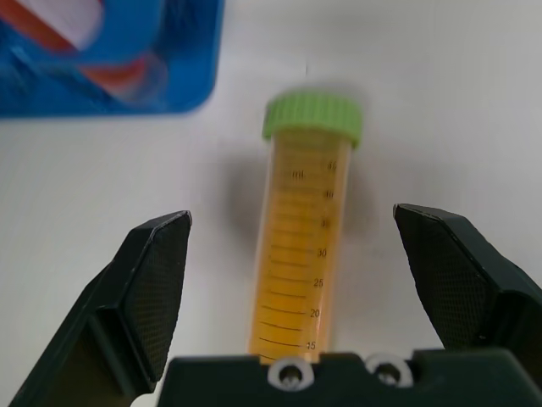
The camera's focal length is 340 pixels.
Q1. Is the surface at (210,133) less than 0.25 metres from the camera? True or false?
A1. True.

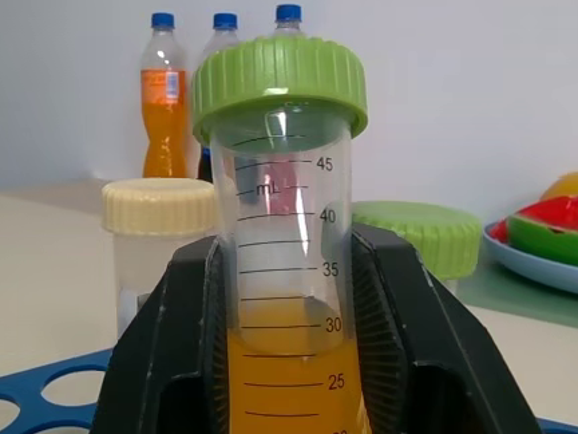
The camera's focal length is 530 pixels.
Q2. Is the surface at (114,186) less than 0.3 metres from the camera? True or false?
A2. True.

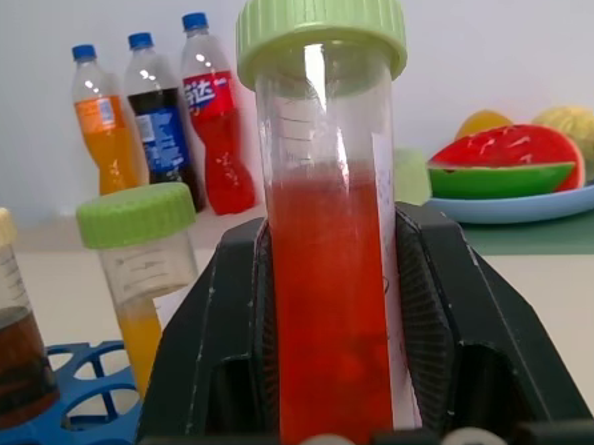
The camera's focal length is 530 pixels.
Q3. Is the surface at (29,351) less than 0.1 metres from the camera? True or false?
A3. False.

